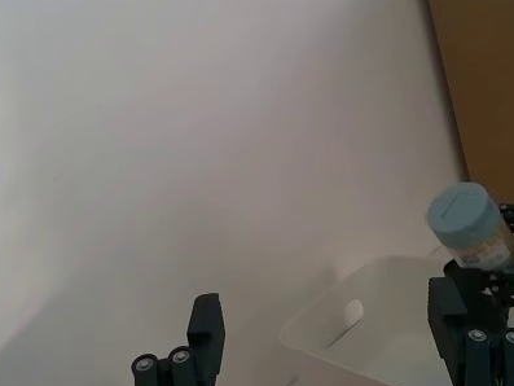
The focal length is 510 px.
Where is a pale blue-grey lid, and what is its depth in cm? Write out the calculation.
Pixel: (464, 216)
Edge pixels: (436, 236), (490, 197)
Apparent size = sqrt((490 - 436)^2 + (236 - 197)^2) = 67 px
True size: about 4.9 cm
Distance = focal length * true size / apparent size = 510 * 4.9 / 67 = 37.3 cm
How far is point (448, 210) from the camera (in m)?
0.390
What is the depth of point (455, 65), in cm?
85.0
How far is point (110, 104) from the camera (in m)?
0.500
